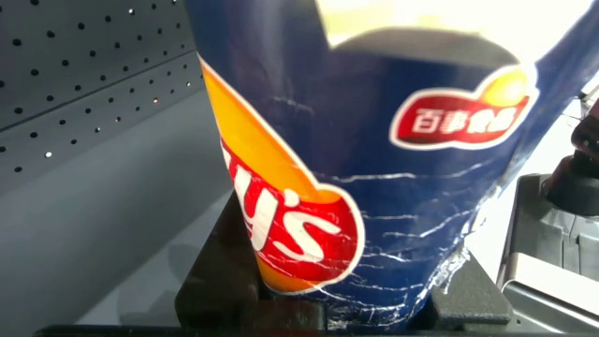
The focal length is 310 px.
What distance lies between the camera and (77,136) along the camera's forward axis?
297 mm

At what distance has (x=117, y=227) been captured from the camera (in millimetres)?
255

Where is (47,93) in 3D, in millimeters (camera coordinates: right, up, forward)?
(-218, 69, 262)

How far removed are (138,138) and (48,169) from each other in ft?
0.281

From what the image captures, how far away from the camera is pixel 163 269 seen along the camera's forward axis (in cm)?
23.7

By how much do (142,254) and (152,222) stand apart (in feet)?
0.100

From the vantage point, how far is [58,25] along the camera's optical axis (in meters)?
0.249

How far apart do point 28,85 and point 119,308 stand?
0.646 feet

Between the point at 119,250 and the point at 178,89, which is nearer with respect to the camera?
the point at 119,250

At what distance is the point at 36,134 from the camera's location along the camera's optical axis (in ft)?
0.885

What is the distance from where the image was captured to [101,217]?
0.258 meters

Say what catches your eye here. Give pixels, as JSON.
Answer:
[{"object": "held can", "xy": [375, 187]}]

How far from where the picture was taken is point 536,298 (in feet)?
1.183

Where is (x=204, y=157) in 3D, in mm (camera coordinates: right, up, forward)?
(-101, 16, 329)

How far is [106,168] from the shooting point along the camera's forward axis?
296 millimetres

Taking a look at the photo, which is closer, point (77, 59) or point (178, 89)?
point (77, 59)

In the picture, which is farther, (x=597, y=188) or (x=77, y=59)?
(x=597, y=188)

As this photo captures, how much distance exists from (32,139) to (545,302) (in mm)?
563
